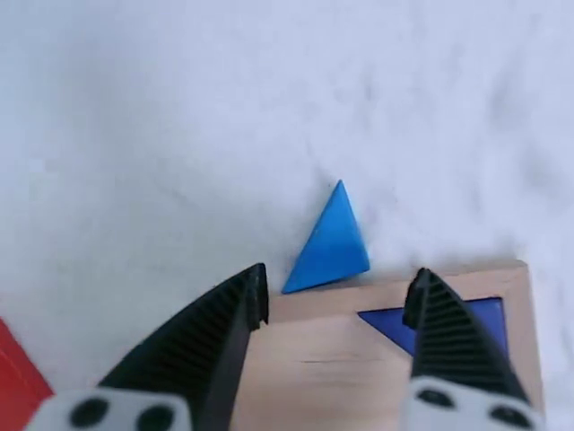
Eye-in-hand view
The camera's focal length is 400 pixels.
Q1. Give me the depth of the spot at column 329, row 192. Roughly is fine. Tell me briefly.
A1. The depth is 15 cm.

Q2. Could you estimate how much farther the spot at column 18, row 399 is from the camera than the spot at column 261, row 21? Roughly is fine. Tell me briefly.
A2. Close to 4 cm.

Q3. Is a light blue triangle visible?
A3. Yep.

Q4. Find the tray and give the pixel. It may not be in the frame, in which case answer "absent".
A4. column 332, row 360

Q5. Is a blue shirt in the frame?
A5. Nope.

